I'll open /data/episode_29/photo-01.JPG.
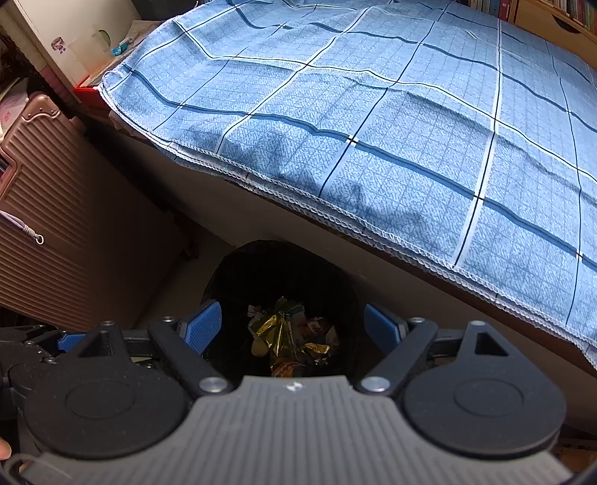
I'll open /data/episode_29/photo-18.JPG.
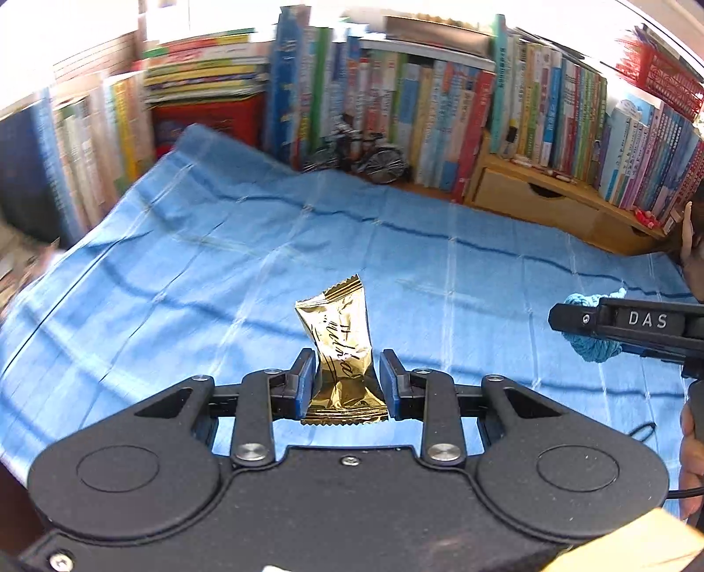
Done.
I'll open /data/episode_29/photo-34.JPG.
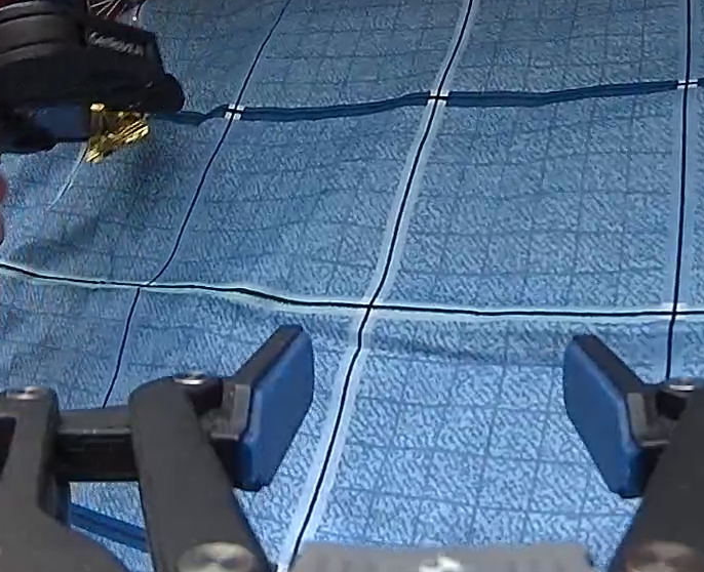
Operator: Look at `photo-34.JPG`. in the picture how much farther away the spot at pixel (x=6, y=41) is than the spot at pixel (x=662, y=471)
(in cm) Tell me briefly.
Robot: It's 14.4 cm deeper.
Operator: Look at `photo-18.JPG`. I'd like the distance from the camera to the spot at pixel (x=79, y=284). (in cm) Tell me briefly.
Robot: It's about 28.3 cm away.
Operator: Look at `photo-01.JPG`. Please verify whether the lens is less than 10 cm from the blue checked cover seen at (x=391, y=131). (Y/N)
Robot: N
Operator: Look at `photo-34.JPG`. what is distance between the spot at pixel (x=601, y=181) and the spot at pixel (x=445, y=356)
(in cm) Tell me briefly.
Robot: Just about 8.8 cm.
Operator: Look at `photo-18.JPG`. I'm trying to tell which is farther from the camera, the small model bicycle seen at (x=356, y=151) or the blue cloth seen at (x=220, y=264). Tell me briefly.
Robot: The small model bicycle.
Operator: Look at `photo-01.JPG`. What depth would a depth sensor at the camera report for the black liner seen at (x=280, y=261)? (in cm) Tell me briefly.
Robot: About 52.2 cm.
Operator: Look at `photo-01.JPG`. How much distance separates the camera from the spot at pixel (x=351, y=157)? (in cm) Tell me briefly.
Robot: It's about 20.6 cm away.
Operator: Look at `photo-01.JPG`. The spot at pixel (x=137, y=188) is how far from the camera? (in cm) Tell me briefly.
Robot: Approximately 66.2 cm.
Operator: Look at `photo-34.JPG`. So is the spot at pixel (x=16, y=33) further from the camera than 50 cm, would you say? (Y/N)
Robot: N
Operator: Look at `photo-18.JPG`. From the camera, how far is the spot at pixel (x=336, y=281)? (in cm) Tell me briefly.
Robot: I'd say 37.7 cm.
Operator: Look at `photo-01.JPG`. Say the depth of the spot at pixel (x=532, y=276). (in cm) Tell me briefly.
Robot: Roughly 14.4 cm.
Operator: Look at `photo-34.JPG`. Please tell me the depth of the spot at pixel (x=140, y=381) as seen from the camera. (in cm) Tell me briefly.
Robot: 30.8 cm or so.
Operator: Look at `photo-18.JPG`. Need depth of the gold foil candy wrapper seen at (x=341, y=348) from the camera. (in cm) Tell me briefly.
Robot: It's about 14.9 cm away.
